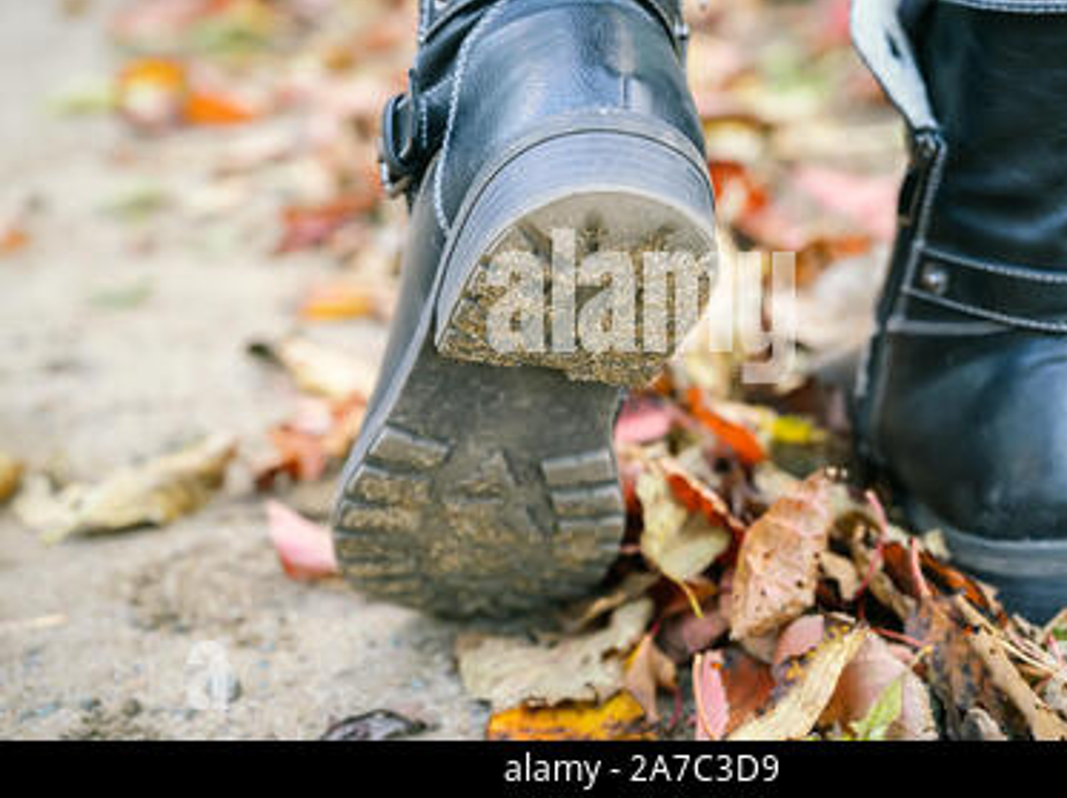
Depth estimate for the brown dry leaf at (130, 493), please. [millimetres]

about 727 mm

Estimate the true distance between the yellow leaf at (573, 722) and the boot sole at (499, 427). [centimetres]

about 10.5 cm

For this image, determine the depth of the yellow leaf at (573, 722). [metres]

about 0.611 m

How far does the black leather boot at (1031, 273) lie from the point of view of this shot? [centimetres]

about 63.6 cm

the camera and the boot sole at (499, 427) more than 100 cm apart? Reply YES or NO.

NO

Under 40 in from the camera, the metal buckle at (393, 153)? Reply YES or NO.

YES

